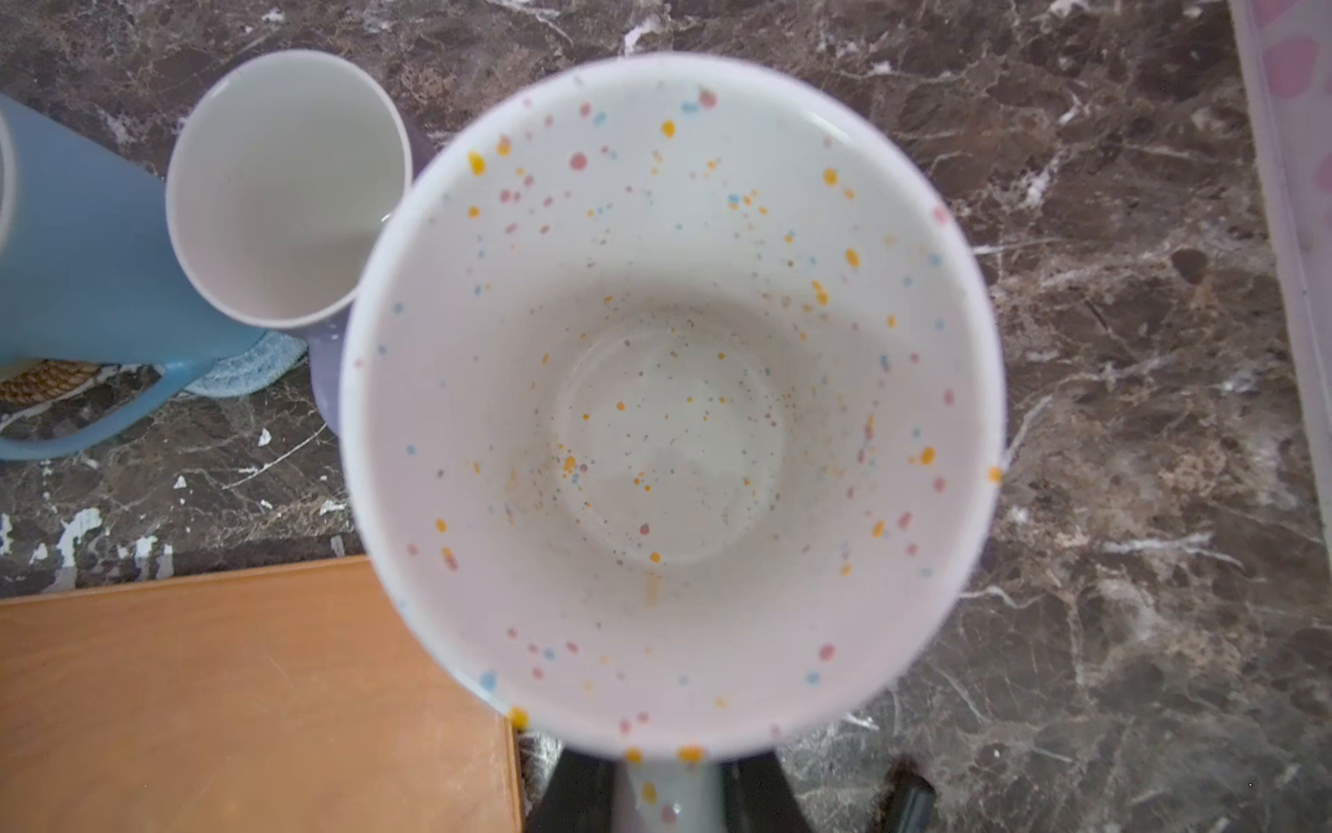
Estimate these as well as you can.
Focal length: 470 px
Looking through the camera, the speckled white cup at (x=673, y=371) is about 13.7 cm away.
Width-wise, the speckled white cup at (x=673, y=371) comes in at 8.8 cm.
